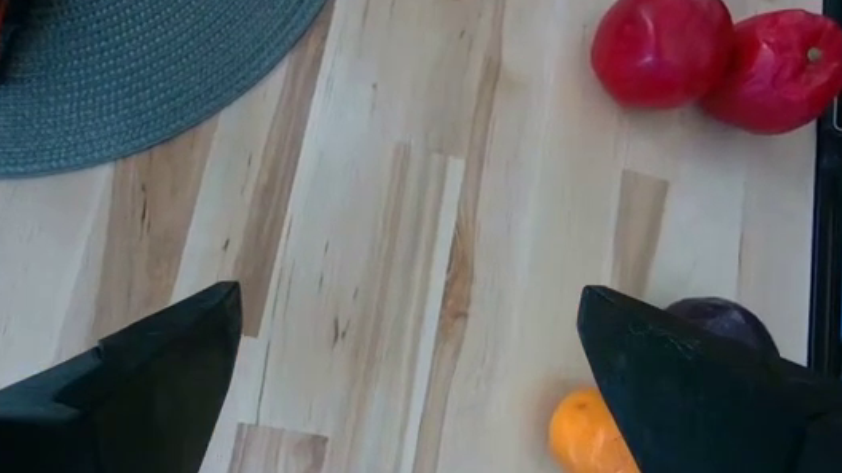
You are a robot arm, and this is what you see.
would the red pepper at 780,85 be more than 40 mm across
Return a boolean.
True

